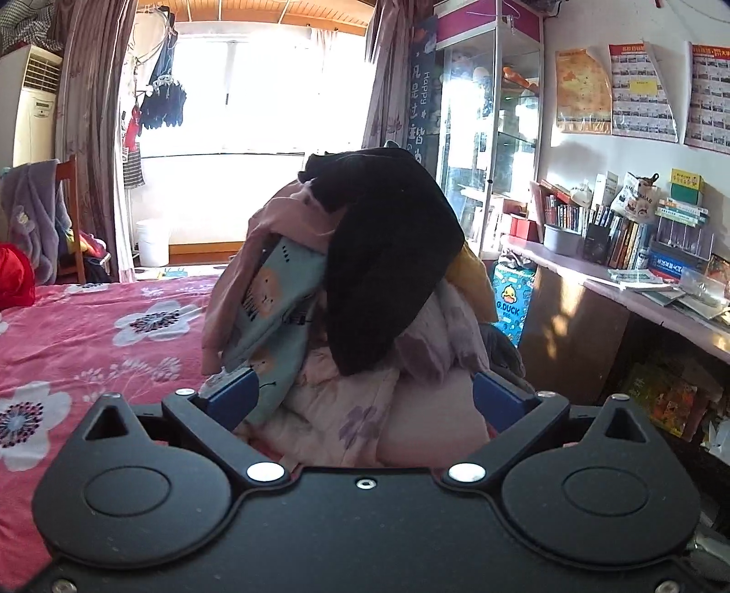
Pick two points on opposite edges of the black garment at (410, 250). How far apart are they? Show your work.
Actual size ~ 17.5 cm
Edge pixels: (326, 266), (463, 241)
Apparent size = sqrt((463 - 326)**2 + (266 - 241)**2) = 139 px
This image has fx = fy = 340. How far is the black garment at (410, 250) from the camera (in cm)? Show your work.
Depth = focal length * actual size / apparent size = 340 * 17.5 / 139 = 42.8 cm
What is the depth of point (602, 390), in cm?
79.5
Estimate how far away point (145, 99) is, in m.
1.70
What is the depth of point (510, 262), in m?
1.46
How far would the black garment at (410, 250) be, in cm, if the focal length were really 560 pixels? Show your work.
Depth = focal length * actual size / apparent size = 560 * 17.5 / 139 = 70.5 cm
